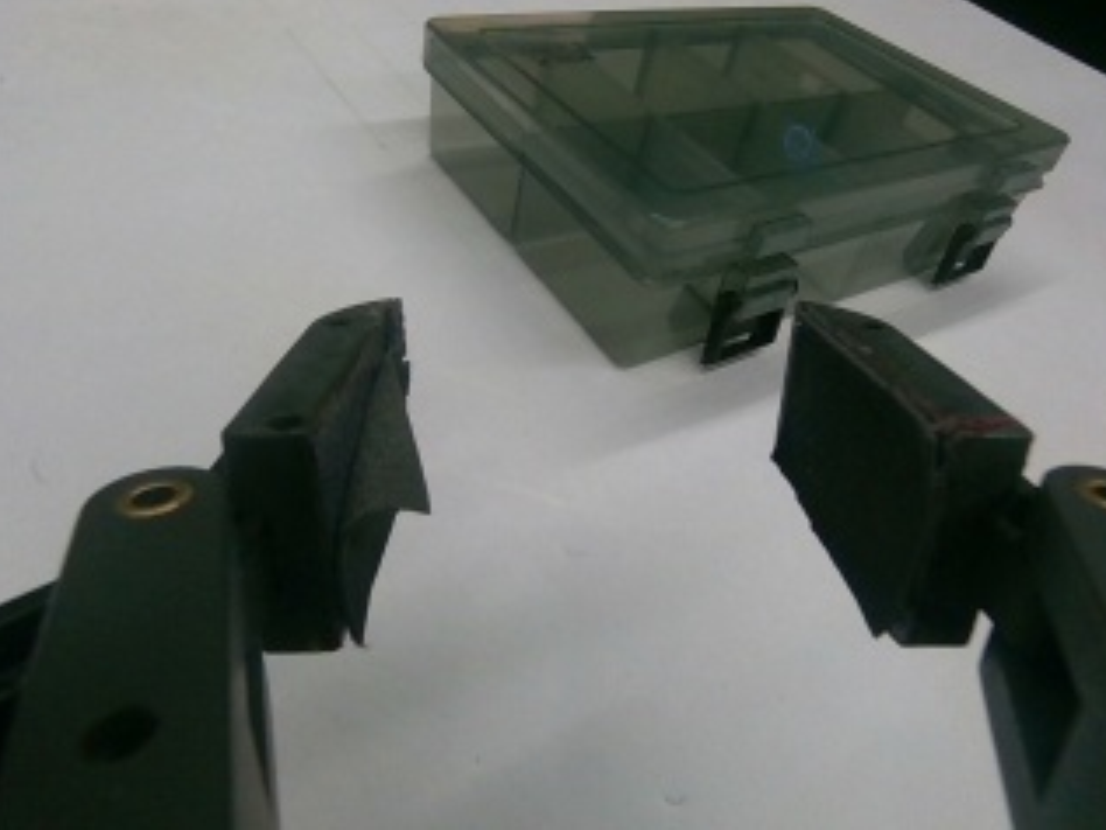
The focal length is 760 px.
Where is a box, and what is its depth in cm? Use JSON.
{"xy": [827, 194], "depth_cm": 21.2}
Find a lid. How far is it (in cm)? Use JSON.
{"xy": [698, 120], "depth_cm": 25.6}
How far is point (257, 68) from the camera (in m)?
0.303
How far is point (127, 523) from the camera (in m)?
0.070
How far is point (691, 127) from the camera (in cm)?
25.6
